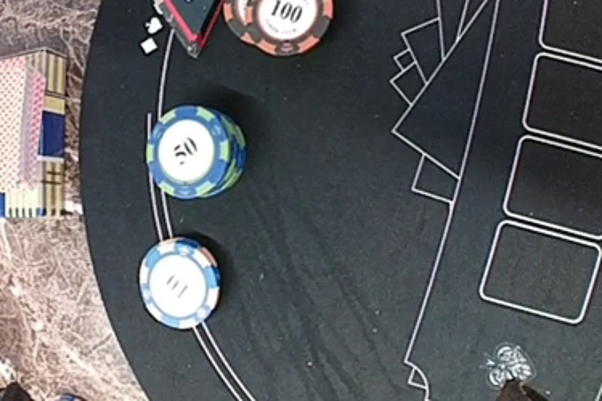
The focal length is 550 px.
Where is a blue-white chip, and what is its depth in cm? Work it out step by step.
Location: (177, 268)
Edge pixels: (179, 239), (179, 329)
Size in the image = 329 − 239 = 90 px
True size ≈ 4.2 cm
Distance = focal length × true size ÷ size in the image = 550 × 4.2 ÷ 90 = 25.7 cm
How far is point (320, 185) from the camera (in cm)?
23.4
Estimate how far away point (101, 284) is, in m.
0.269
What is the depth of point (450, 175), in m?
0.216
